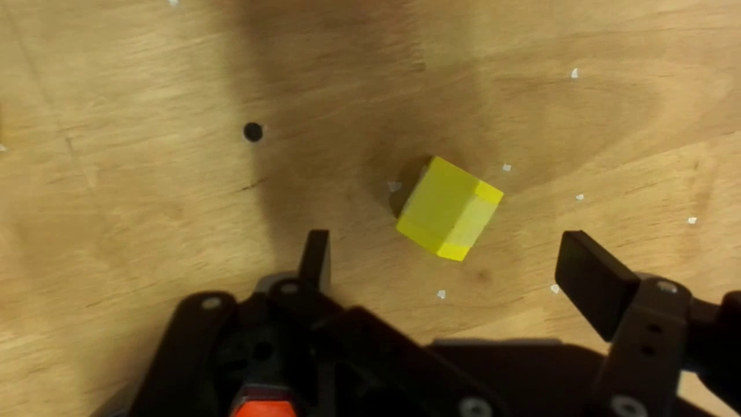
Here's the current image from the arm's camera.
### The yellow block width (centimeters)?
3.8

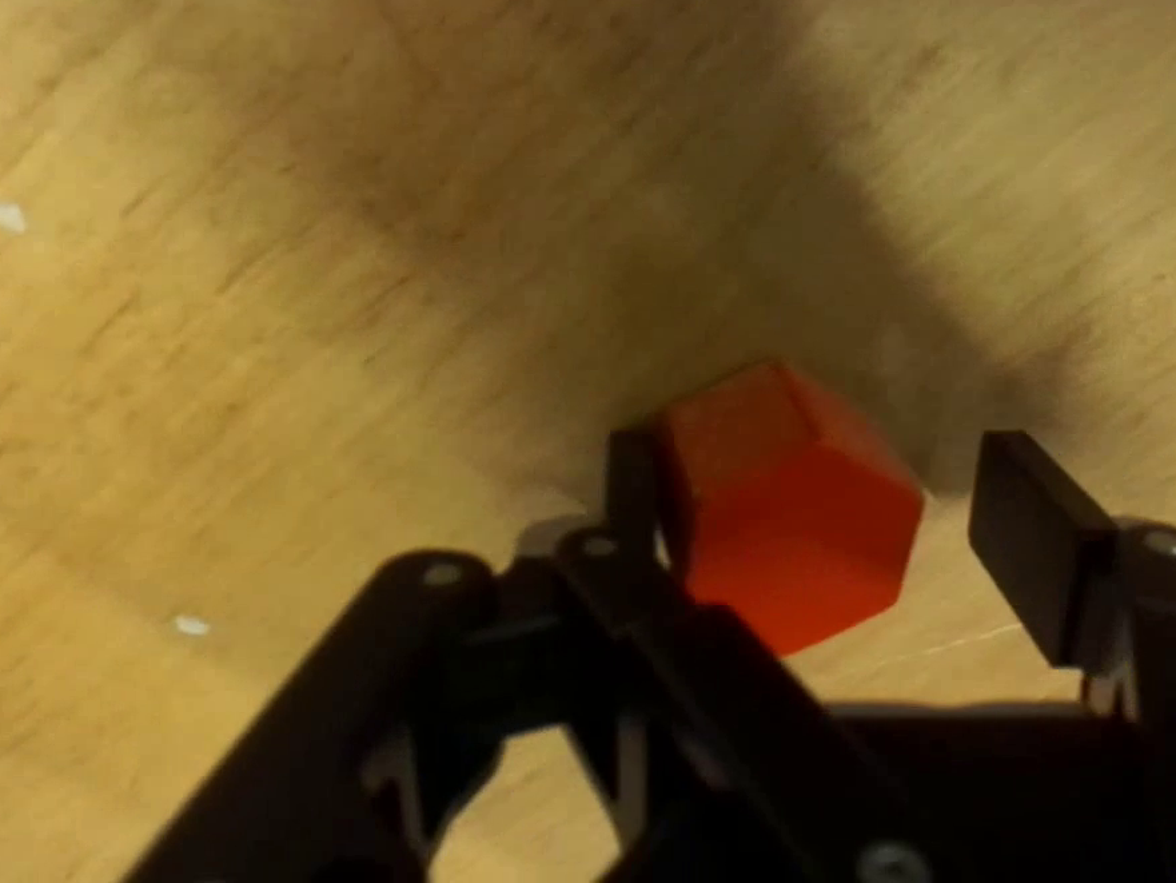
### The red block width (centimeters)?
3.5

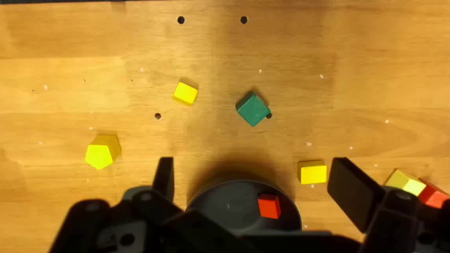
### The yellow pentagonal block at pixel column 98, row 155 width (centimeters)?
5.6

